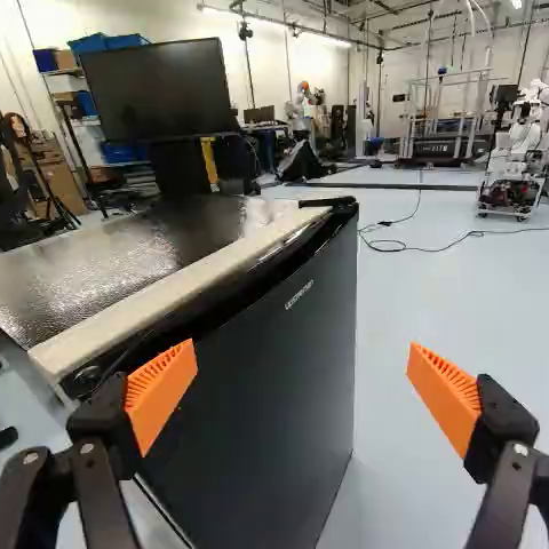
wondering how long the monitor at pixel (157, 92) is
A. 1.58 m
B. 0.83 m
Answer: A
The monitor at pixel (157, 92) — depth?
A. 9.40 m
B. 5.54 m
C. 3.26 m
D. 15.98 m
Answer: C
